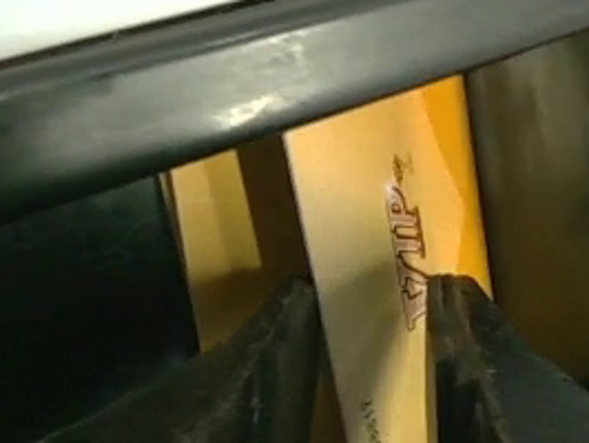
Is point [204, 94] in front of point [255, 244], as seen from the camera?
yes

If I'm looking through this camera, how far away is point [536, 34] (cm)?
It's roughly 8.2 cm from the lens.

Which is nearest the camera out of point [443, 304] and point [91, 52]?
Point [91, 52] is closer to the camera.

is point [60, 198] behind point [52, 390] depth-wise
no

